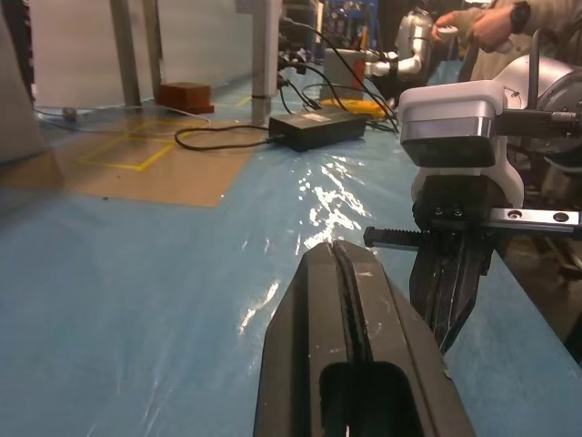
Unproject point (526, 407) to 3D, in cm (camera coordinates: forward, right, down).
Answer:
(23.9, 15.8, 12.5)

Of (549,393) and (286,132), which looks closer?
(549,393)

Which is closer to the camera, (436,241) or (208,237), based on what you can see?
(436,241)

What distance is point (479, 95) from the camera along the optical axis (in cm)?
16.4

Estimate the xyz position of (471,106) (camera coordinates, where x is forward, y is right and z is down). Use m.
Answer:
(0.167, 0.084, -0.055)

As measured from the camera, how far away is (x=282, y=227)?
1.446 ft

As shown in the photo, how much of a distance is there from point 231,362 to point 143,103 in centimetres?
94.6

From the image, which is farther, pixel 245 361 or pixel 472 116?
pixel 245 361

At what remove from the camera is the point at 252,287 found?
339 millimetres

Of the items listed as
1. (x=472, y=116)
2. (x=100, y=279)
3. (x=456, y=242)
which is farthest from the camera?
(x=100, y=279)

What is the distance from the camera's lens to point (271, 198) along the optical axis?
0.507 metres

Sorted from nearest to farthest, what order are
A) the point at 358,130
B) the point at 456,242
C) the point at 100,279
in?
1. the point at 456,242
2. the point at 100,279
3. the point at 358,130

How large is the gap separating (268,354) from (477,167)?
6.85 inches

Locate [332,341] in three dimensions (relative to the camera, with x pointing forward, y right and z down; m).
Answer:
(0.062, 0.007, 0.021)

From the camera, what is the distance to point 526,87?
0.241 m

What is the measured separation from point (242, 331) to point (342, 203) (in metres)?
0.264

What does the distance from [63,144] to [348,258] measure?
76.6cm

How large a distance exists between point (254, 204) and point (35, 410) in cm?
32.2

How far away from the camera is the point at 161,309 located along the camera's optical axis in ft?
1.004

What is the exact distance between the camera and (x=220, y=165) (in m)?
0.612

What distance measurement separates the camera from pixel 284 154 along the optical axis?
675 mm

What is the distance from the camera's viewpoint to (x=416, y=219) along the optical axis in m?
0.222

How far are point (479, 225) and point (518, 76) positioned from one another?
0.423 ft
